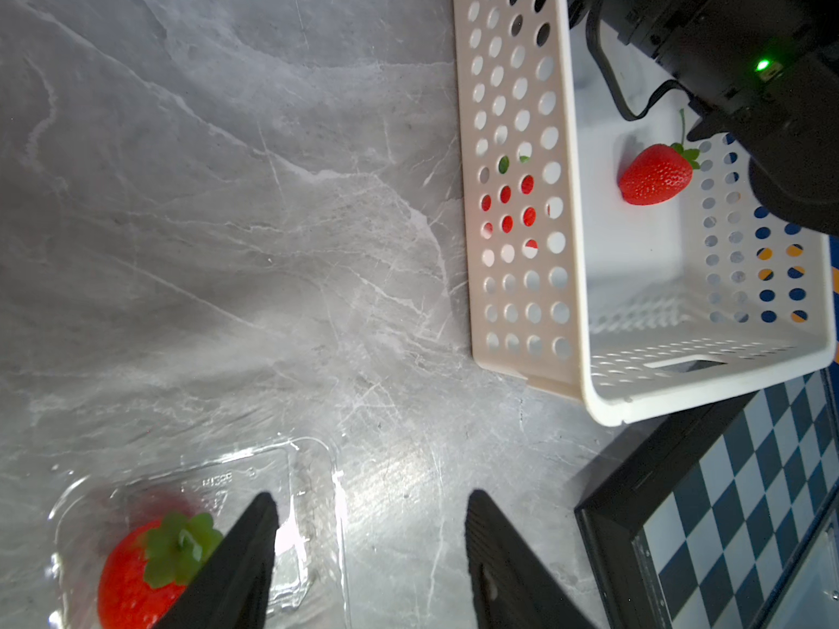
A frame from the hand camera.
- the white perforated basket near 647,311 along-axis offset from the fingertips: 20.2cm
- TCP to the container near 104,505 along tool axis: 3.6cm
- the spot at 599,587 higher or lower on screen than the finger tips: lower
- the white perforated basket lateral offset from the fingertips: right 22.3cm
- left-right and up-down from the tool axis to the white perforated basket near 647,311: right 22.3cm, then down 5.1cm
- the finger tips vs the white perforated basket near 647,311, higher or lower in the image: lower
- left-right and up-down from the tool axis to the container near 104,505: left 11.1cm, then down 4.8cm
